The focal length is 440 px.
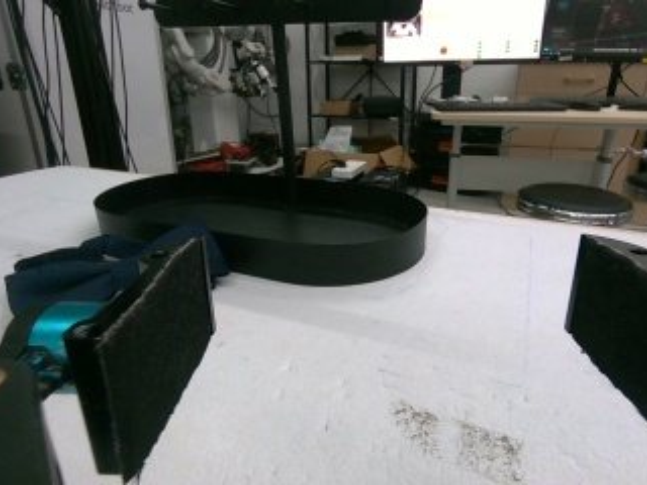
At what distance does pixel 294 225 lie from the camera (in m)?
0.405

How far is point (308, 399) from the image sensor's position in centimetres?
19.2

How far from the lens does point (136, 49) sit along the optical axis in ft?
6.639

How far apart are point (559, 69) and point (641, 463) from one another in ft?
8.034

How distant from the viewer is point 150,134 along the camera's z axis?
2156 mm

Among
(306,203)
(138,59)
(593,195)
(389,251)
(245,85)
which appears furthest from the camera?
(245,85)

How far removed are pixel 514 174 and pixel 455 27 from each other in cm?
64.7

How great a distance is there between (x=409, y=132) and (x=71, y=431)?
3.052 m

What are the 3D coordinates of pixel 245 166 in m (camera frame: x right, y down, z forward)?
(-0.445, -0.437, 2.552)

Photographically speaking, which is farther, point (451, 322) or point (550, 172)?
point (550, 172)

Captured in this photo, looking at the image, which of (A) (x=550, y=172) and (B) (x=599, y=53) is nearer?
(B) (x=599, y=53)

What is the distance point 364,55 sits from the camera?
9.875 ft

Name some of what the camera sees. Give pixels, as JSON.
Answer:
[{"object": "tray", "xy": [265, 227]}]

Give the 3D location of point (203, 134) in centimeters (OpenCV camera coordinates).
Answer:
(-75.4, -68.2, 279.8)

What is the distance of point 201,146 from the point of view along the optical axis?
2.826 metres

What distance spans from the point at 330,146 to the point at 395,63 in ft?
3.423

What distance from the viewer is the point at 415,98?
314.3 centimetres

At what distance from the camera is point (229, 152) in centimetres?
270.1
